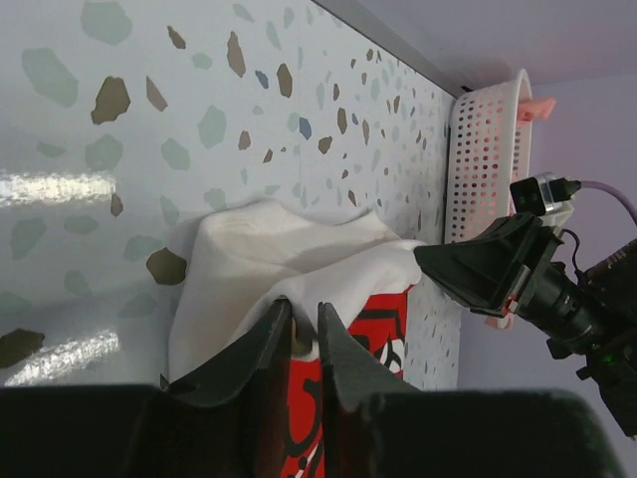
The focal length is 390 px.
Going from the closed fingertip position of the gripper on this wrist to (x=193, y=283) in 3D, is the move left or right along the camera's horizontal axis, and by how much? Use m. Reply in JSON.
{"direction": "left", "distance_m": 0.052}

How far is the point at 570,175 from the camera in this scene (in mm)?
647

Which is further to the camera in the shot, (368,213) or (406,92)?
(406,92)

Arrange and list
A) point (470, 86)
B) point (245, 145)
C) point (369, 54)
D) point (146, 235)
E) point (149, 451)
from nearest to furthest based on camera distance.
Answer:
point (149, 451) → point (146, 235) → point (245, 145) → point (369, 54) → point (470, 86)

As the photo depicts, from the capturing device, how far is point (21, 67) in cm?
12.0

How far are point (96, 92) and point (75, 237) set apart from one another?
0.053 m

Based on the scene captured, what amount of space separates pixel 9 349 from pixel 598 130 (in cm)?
76.1

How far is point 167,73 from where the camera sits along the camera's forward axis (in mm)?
163

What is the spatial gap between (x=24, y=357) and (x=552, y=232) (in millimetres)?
379

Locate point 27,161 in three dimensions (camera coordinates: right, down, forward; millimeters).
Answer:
(-96, -26, 123)

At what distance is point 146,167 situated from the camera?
0.522 feet

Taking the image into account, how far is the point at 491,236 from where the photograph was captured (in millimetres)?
359

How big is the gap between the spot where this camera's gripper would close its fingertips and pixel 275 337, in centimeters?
4.6

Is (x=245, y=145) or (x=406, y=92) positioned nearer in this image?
(x=245, y=145)

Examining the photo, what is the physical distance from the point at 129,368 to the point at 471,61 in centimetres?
50.3

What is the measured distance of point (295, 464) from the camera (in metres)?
0.246

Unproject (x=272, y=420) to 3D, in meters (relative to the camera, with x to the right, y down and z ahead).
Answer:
(-0.013, 0.043, 0.093)

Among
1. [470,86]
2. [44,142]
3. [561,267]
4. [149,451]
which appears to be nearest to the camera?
[149,451]

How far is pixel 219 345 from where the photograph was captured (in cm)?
18.1

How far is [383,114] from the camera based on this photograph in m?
0.352

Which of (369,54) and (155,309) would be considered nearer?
(155,309)

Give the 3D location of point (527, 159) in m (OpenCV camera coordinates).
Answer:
(0.345, -0.141, 0.658)

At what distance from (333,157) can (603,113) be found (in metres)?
0.561

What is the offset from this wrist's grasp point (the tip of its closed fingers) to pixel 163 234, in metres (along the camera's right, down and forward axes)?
(-0.062, -0.028, 0.020)

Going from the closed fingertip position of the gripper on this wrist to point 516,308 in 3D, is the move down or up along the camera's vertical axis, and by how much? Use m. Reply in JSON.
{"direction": "down", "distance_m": 0.032}

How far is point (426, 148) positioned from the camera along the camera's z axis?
0.462 metres

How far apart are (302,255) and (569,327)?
10.99 inches
